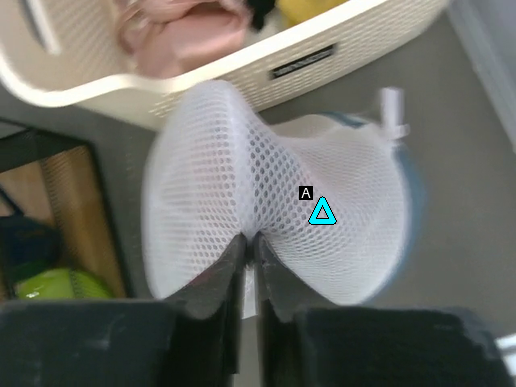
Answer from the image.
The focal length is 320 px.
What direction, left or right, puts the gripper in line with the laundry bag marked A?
right
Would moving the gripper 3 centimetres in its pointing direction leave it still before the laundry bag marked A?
no
